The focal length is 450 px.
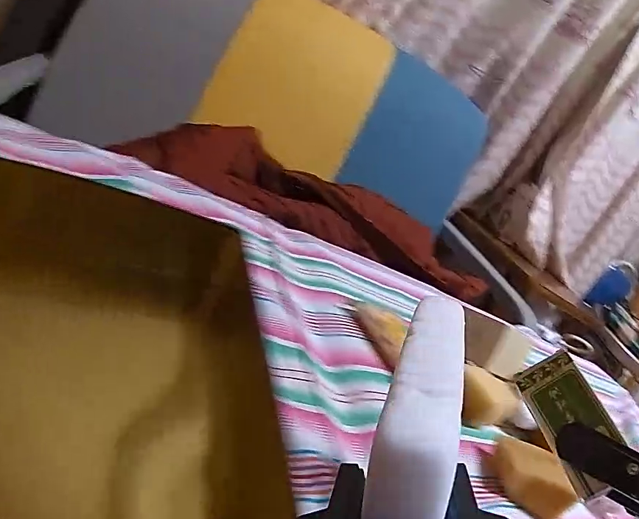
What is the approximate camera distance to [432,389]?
95 millimetres

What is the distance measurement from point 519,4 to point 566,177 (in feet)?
2.071

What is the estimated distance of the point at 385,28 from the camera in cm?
119.2

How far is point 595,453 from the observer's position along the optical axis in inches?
6.32

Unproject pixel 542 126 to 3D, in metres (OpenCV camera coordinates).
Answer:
(0.724, -0.488, 1.367)

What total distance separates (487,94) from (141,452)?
1.397m

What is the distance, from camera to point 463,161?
123.0cm

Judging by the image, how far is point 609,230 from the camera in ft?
5.375

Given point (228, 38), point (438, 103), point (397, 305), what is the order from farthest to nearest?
1. point (438, 103)
2. point (228, 38)
3. point (397, 305)

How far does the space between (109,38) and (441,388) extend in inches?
40.76

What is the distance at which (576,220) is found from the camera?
1562mm

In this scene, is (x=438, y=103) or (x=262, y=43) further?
(x=438, y=103)

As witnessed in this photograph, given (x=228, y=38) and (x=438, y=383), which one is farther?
(x=228, y=38)

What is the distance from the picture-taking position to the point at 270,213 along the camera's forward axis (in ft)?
2.067

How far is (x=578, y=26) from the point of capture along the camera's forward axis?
3.794ft

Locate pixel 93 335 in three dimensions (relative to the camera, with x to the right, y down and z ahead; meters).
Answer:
(-0.137, 0.038, 0.246)

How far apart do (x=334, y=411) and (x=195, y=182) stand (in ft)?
1.346
